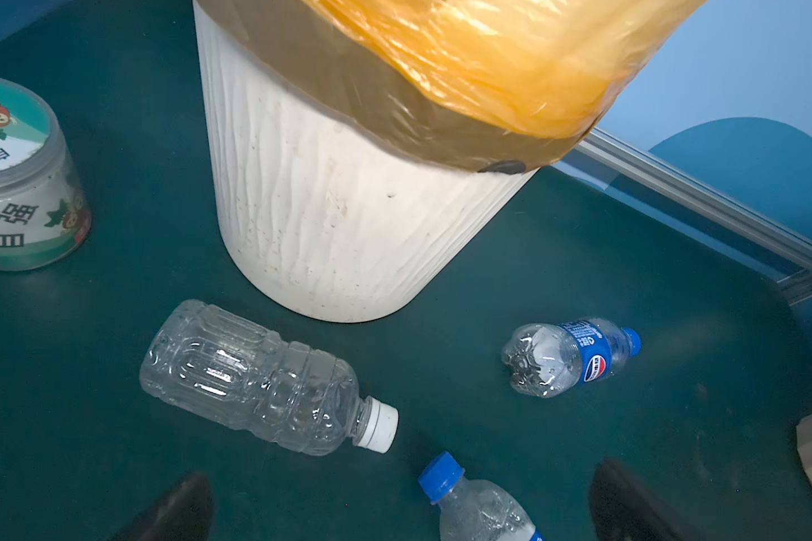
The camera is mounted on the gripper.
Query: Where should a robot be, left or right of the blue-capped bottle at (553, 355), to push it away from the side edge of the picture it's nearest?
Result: Right.
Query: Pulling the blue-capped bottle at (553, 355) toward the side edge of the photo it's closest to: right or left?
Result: Right.
